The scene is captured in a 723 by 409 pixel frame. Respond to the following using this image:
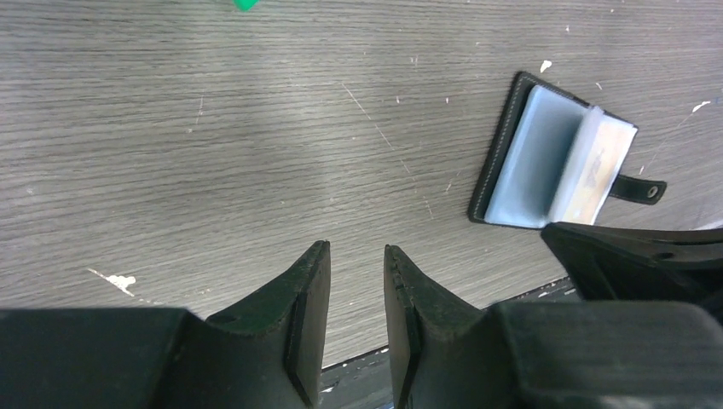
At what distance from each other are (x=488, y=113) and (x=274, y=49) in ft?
0.462

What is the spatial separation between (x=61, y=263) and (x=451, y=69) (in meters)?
0.218

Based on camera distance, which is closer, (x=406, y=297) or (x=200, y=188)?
(x=406, y=297)

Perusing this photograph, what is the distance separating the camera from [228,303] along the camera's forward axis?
0.201 m

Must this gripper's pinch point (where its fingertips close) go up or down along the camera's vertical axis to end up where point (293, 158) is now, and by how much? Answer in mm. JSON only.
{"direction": "up", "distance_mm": 43}

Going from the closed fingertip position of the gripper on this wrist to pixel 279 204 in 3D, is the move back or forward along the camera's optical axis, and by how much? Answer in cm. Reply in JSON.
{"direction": "forward", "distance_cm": 4.5}

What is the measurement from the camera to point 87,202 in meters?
0.155

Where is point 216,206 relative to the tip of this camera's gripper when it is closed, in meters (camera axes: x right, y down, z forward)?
(-0.069, -0.018, 0.031)

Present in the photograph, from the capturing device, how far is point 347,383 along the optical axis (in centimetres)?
26.6

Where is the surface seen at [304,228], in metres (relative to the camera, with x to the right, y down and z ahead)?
(-0.032, 0.012, 0.206)

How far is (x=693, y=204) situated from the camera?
42.5cm

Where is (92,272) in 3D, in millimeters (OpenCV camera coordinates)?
(-122, 30, 165)

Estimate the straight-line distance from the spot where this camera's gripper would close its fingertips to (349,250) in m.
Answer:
0.077

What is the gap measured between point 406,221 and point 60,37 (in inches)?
7.39

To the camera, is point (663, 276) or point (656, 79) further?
point (656, 79)

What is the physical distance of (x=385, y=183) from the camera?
0.724 feet

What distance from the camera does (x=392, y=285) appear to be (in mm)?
103

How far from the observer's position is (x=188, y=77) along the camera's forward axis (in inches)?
6.14

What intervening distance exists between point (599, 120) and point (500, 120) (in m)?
0.089

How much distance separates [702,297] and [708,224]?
0.433m

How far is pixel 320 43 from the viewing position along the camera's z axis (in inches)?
6.91

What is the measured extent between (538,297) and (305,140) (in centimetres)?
27.5

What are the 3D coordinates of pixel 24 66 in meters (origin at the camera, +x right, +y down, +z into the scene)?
(-0.122, -0.051, 0.132)

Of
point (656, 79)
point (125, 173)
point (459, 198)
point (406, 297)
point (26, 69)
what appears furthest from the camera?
point (656, 79)

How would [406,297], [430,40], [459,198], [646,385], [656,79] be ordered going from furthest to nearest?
[656,79]
[459,198]
[430,40]
[406,297]
[646,385]

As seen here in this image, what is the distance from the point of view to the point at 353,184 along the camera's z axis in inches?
8.29

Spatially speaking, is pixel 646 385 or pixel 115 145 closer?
pixel 646 385
